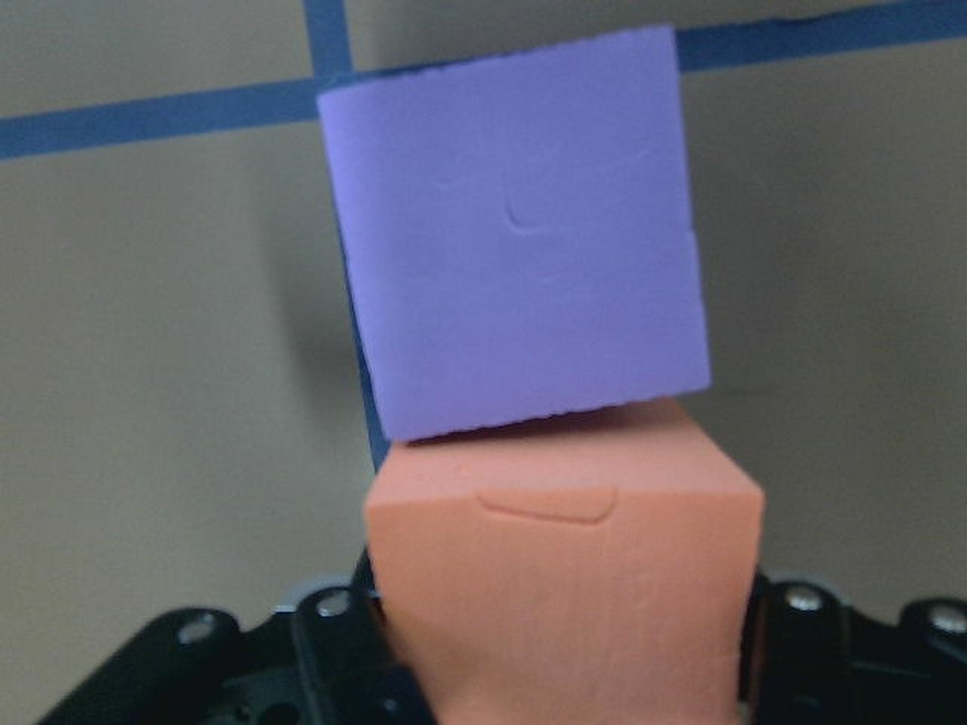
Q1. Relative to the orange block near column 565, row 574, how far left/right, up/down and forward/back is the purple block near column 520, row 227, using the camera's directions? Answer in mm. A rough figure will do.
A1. 6 left; 54 up; 13 forward

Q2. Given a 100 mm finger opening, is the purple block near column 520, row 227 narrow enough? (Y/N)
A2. Y.

